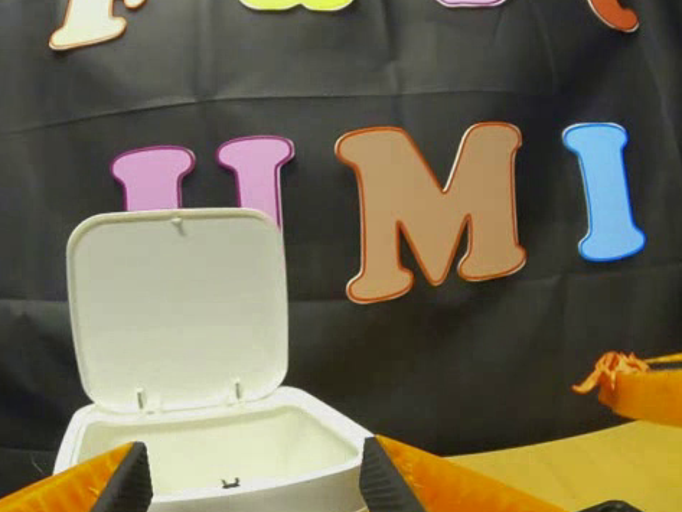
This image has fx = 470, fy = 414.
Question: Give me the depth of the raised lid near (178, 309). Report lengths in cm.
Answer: Around 36.9 centimetres

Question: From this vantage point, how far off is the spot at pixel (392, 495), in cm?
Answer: Around 11.5 centimetres

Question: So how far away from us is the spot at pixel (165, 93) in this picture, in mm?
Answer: Around 688 millimetres

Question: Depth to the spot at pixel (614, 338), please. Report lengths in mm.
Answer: Around 736 millimetres

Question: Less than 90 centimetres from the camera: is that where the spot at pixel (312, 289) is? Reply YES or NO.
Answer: YES

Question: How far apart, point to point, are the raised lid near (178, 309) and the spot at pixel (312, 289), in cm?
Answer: Around 35.6 centimetres

